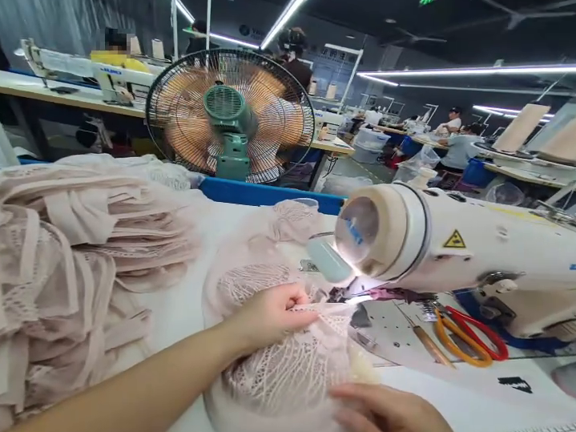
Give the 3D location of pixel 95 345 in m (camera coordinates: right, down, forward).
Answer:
(-0.171, 0.154, 0.226)

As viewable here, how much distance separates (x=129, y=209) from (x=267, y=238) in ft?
0.688

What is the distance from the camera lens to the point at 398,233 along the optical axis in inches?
7.14

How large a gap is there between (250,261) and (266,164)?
1.947 ft

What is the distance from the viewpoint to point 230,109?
62.5 centimetres

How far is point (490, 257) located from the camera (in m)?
0.195

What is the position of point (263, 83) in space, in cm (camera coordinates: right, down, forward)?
(-7.5, -55.0, 82.5)

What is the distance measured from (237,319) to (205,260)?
0.177 m

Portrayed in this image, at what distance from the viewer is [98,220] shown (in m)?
0.275

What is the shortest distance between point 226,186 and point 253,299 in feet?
1.744

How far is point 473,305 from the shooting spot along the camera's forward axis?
1.366 ft

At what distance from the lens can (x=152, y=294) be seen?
1.021 ft

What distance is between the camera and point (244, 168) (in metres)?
0.739

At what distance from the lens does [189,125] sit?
2.613ft

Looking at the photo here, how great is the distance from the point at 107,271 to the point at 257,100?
78.7 centimetres

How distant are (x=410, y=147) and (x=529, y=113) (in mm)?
4219

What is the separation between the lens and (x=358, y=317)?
0.344 m

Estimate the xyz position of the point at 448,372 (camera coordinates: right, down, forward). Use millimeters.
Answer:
(196, 252, 285)
